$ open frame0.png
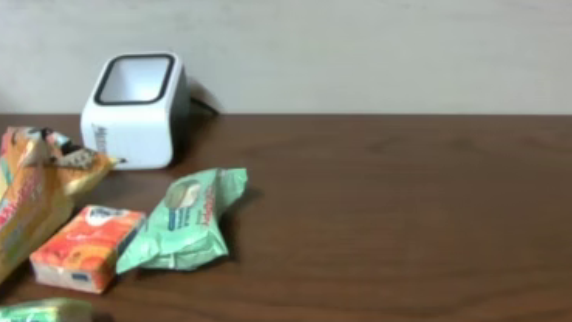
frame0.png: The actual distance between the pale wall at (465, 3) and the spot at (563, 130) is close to 17.6 cm.
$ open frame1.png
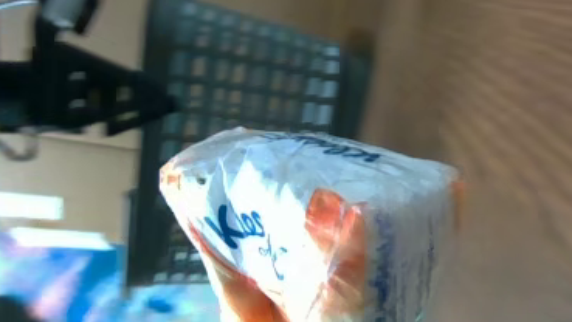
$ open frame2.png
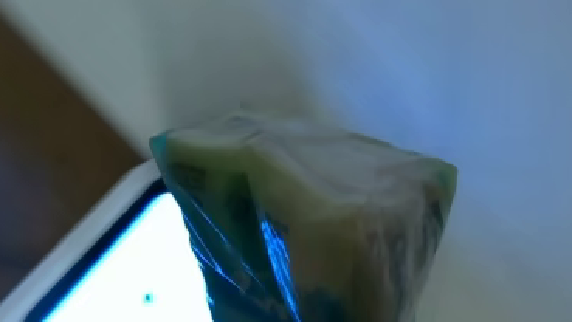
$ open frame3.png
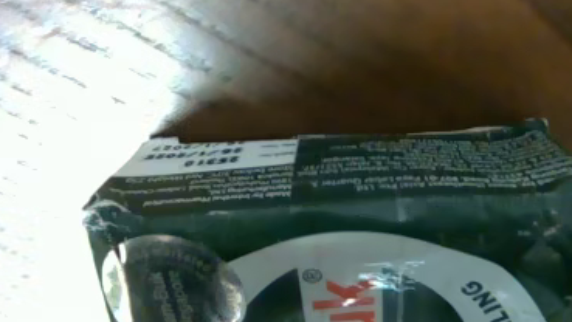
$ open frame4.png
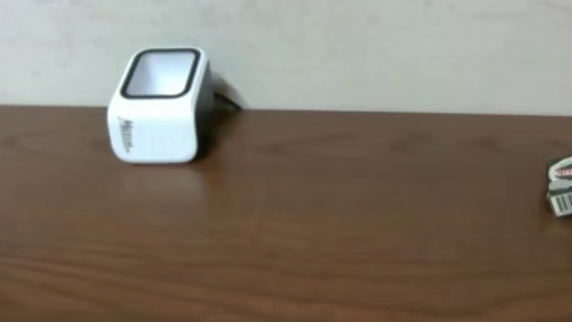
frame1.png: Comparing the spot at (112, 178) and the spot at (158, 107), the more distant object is the spot at (112, 178).
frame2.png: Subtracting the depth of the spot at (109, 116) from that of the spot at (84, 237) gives -10.4 cm.
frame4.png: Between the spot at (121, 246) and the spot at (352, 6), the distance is 34.5 cm.
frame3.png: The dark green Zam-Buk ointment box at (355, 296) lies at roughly 6.1 cm from the camera.
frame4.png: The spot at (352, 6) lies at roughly 55.7 cm from the camera.
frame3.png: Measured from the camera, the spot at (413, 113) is 7.5 cm away.
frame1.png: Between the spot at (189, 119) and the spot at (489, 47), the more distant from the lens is the spot at (189, 119).
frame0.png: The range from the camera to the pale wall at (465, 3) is 53.3 cm.
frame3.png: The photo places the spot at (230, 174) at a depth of 6.7 cm.
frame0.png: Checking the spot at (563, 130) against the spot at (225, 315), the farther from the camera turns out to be the spot at (563, 130).
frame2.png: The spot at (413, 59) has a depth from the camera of 17.9 cm.
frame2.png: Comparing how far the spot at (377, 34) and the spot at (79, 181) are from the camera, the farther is the spot at (79, 181).
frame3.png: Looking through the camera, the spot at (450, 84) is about 7.3 cm away.
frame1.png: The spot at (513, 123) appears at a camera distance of 29.6 cm.
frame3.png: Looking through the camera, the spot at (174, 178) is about 6.8 cm away.
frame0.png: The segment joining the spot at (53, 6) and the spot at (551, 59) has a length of 57.1 cm.
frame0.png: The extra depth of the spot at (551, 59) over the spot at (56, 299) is 23.8 cm.
